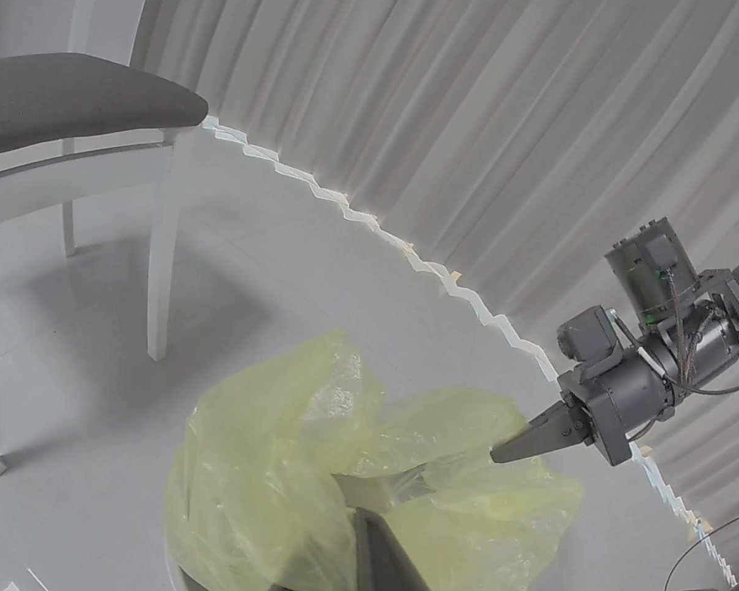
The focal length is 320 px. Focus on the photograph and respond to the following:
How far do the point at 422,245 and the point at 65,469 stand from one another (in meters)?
1.345

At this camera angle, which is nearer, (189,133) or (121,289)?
(189,133)

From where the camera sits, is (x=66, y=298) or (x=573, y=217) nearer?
(x=66, y=298)

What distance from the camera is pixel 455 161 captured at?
123.0 cm

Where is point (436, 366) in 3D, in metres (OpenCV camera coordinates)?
(0.199, 0.203, 0.919)

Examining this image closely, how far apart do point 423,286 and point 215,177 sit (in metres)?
0.902

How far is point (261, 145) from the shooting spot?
1.495 metres

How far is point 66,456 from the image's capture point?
0.301 meters

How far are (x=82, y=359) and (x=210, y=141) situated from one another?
4.292ft

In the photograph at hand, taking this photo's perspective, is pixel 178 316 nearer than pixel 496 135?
Yes

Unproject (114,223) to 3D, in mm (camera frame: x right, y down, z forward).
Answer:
(-661, -217, 692)

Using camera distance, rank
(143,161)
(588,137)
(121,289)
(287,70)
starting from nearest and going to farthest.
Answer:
(143,161), (121,289), (588,137), (287,70)

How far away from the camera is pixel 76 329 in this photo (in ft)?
1.467

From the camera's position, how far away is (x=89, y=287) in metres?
0.524

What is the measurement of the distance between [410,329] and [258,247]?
1.714 ft

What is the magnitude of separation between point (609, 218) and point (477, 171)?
1.747 ft

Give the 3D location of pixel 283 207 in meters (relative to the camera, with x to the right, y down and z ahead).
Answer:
(-0.320, -0.340, 1.185)

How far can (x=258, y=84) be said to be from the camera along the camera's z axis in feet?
4.511

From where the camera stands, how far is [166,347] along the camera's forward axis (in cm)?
52.8

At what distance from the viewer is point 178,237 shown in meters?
0.772

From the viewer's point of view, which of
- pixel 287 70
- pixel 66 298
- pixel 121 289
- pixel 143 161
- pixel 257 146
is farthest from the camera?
pixel 257 146

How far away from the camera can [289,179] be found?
4.681 ft

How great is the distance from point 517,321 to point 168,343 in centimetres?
132.8
